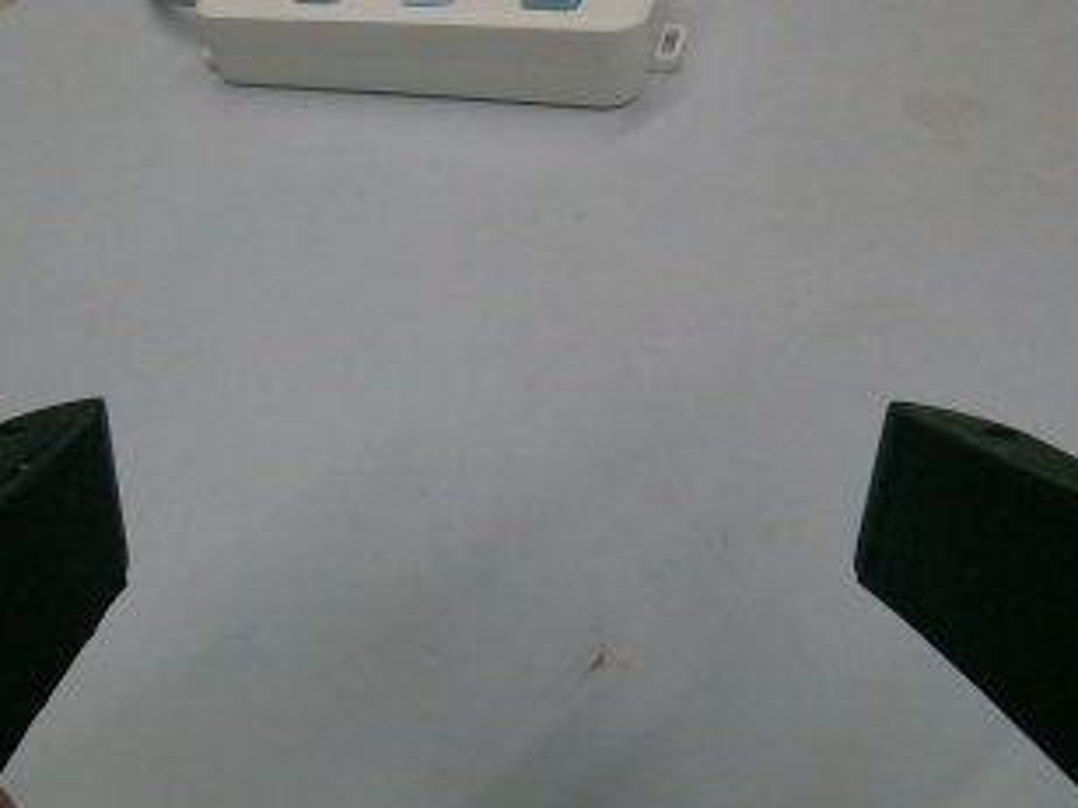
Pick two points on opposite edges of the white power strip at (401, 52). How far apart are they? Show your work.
Real size ≈ 17.0 cm
Edges: (211, 52), (680, 52)
Size in the image = 680 - 211 = 469 px
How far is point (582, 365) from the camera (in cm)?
19.7
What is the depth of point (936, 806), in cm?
13.2
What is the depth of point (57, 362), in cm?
22.6
